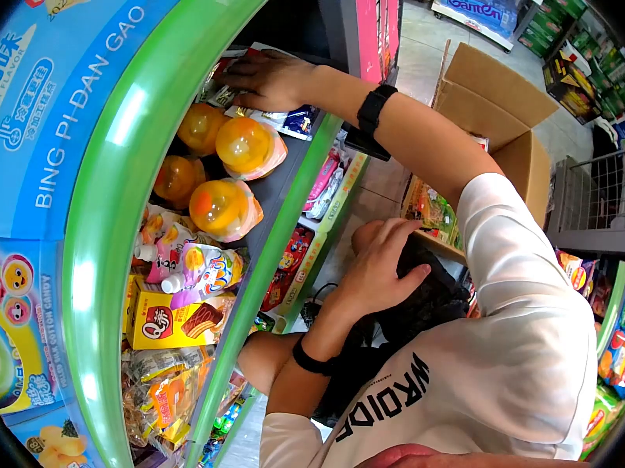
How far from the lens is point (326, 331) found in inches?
12.05

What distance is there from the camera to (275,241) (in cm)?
37.4

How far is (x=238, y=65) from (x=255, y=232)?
0.289 metres

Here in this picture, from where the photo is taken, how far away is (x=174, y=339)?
284 mm

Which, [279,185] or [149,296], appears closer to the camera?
[149,296]

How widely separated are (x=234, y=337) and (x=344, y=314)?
0.695 ft

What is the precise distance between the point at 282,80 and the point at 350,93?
10.7 cm

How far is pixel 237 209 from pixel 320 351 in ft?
0.725

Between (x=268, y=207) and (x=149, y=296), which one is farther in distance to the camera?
(x=268, y=207)

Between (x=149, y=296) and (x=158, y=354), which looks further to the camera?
(x=158, y=354)

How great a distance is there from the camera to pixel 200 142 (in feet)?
1.011

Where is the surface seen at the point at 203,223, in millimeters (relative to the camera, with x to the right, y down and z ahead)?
(-135, -13, 277)

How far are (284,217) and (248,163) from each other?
0.111 meters

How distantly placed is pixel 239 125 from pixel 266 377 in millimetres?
397

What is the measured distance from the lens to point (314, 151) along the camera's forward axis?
14.35 inches

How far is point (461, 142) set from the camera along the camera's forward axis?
7.98 inches

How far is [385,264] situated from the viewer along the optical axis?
11.60 inches

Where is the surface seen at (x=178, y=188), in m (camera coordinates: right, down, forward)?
(-0.199, -0.067, 0.312)

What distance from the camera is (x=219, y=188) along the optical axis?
0.937 ft

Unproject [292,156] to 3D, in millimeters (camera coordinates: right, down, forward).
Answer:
(-30, -120, 357)

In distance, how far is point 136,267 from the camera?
263 millimetres
